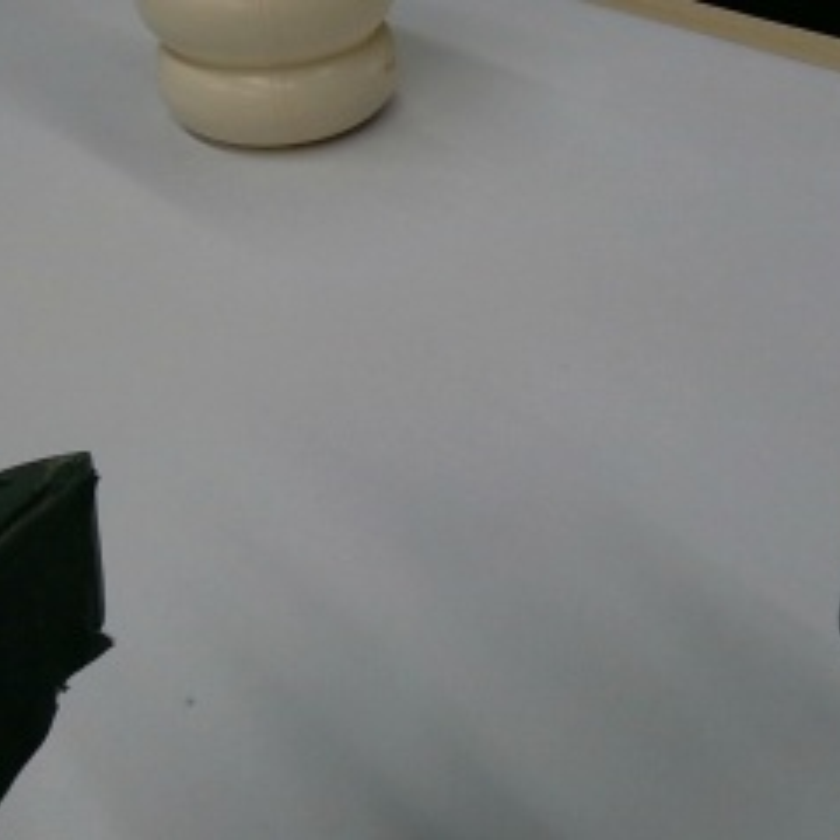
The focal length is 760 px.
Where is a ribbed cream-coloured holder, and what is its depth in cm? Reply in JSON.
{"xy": [274, 64], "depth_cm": 28.4}
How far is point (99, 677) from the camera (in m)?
0.163
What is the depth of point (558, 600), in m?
0.170
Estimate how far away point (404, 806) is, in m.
0.143
